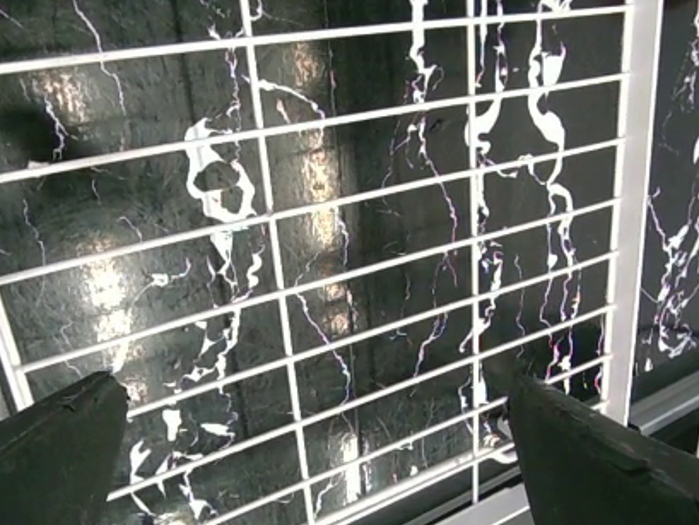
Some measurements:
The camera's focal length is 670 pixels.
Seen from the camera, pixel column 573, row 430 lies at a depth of 113 mm.
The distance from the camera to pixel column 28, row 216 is 215 mm.
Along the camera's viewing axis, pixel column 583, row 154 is 350 mm out.
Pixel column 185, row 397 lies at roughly 244 mm from the camera.
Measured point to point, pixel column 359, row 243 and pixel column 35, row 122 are 136 mm apart.
